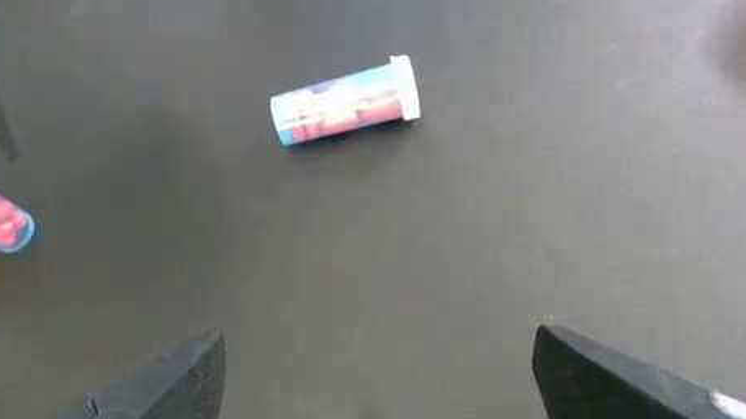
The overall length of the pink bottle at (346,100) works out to 6 cm.
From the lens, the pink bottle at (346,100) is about 23 cm away.
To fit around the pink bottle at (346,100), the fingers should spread 2 cm.
